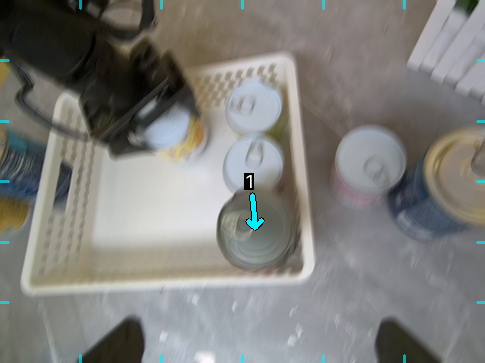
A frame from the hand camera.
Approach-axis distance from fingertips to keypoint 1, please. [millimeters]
About 138 mm, forward only.
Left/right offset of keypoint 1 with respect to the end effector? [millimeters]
2 mm right to line up with keypoint 1.
